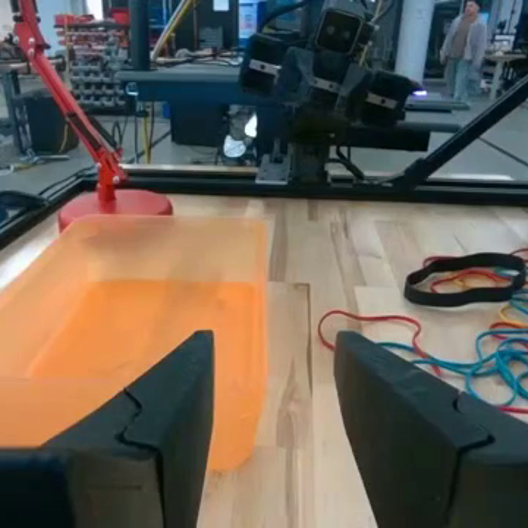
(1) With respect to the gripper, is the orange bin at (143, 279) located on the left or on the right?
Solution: Left
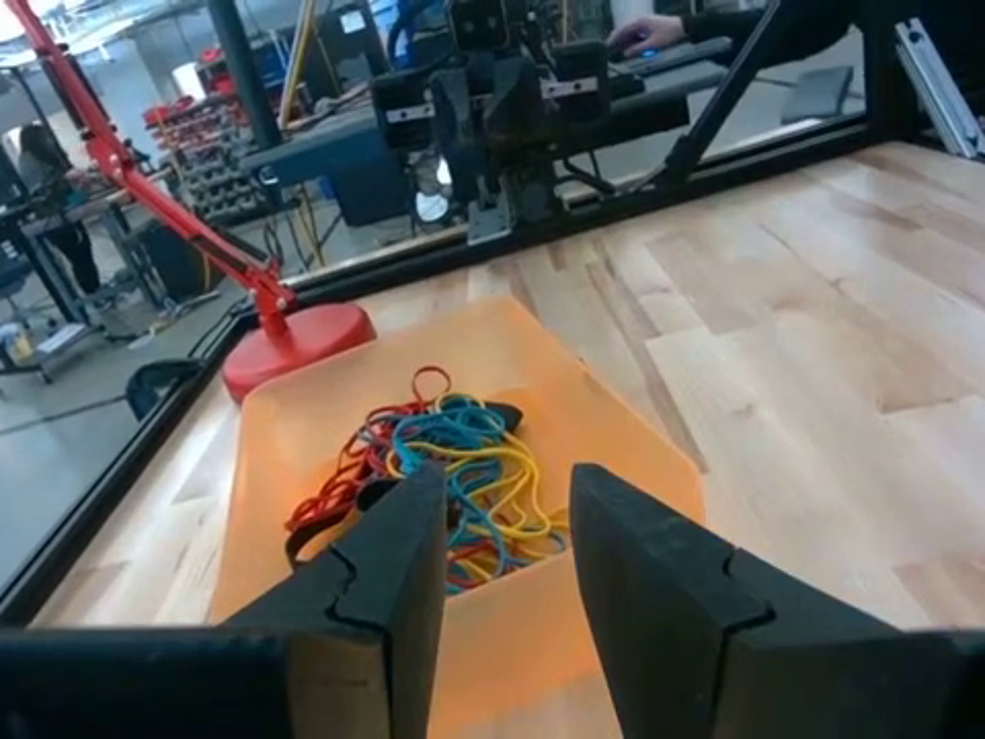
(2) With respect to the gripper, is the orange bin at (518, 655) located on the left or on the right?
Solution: Right
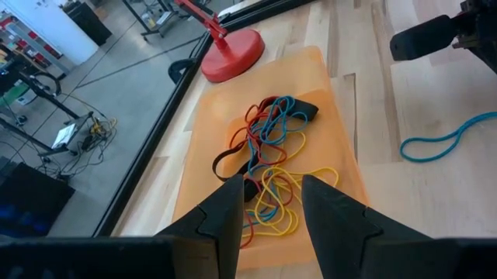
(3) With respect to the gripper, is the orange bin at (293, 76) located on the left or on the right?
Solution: Right
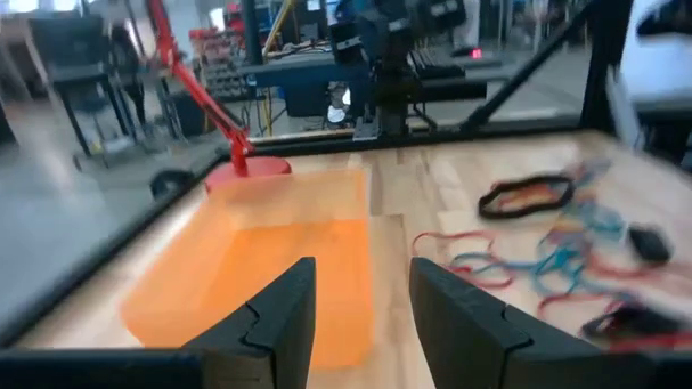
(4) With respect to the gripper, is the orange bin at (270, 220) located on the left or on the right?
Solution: Left
